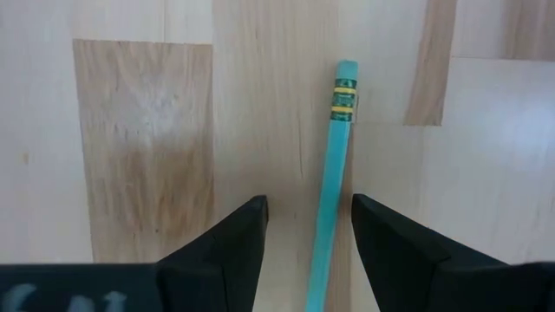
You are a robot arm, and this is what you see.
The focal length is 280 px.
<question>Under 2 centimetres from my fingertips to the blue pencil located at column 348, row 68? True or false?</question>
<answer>False.</answer>
